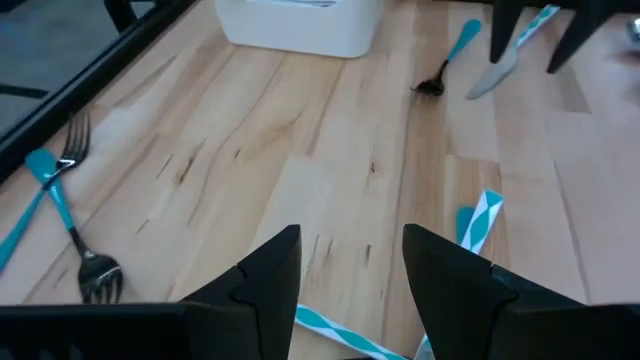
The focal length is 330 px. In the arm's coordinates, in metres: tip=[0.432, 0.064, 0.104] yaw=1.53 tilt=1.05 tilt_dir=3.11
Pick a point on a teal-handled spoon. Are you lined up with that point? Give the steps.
Teal-handled spoon: at (432, 86)
Where the gripper would land if lowered straight down: (345, 326)
Gap right in the image ≈ 0.100 m
Gap up in the image ≈ 0.233 m
Image right, in the arm's axes = (cos(yaw), sin(yaw)) = (cos(1.53), sin(1.53)) = (0.041, 0.999)
Image up, in the arm's axes = (-sin(yaw), cos(yaw)) = (-0.999, 0.041)
Move = gap right * image right + gap up * image up = 0.100 * (0.041, 0.999) + 0.233 * (-0.999, 0.041) = (-0.229, 0.109) m
Target = tip + move = (0.432, 0.064) + (-0.229, 0.109) = (0.203, 0.173) m
Length of the move = sqrt((-0.229)^2 + 0.109^2) = 0.254 m
Lined up (within 0.02 m)? 0.254 >= 0.02, so no
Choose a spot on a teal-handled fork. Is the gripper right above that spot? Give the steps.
Teal-handled fork: at (78, 130)
Where the gripper would land if lowered straight down: (345, 326)
Gap right in the image ≈ -0.247 m
Gap up in the image ≈ 0.181 m
Image right, in the arm's axes = (cos(yaw), sin(yaw)) = (cos(1.53), sin(1.53)) = (0.041, 0.999)
Image up, in the arm's axes = (-sin(yaw), cos(yaw)) = (-0.999, 0.041)
Move = gap right * image right + gap up * image up = -0.247 * (0.041, 0.999) + 0.181 * (-0.999, 0.041) = (-0.191, -0.239) m
Target = tip + move = (0.432, 0.064) + (-0.191, -0.239) = (0.241, -0.175) m
Length of the move = sqrt((-0.191)^2 + (-0.239)^2) = 0.306 m
Lined up (within 0.02 m)? 0.306 >= 0.02, so no
